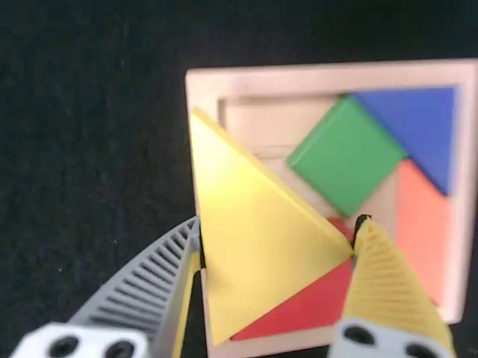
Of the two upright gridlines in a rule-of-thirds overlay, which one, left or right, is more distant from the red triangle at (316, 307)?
left

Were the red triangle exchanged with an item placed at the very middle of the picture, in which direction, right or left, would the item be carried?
right

